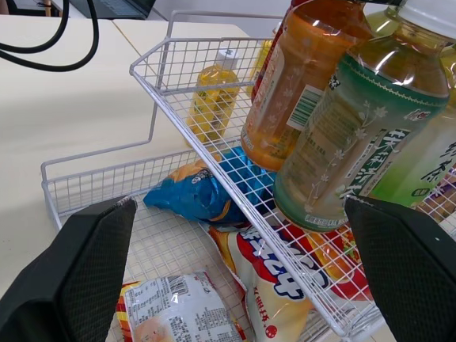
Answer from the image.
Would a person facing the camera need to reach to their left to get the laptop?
no
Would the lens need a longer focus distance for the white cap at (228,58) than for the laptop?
no
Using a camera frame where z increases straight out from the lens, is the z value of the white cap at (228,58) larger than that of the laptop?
no
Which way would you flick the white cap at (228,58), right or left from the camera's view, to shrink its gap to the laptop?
left
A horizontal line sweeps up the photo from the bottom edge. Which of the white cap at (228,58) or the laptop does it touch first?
the white cap
